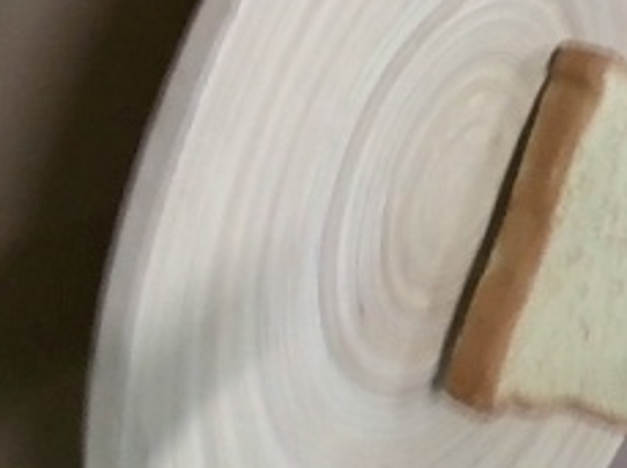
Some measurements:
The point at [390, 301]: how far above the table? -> It's 18 mm up.
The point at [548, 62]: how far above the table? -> Its height is 18 mm.
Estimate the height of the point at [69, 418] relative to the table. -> It's 0 mm up.
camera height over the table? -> It's 161 mm up.
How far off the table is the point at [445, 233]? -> Its height is 18 mm.
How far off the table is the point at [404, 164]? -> Its height is 17 mm.
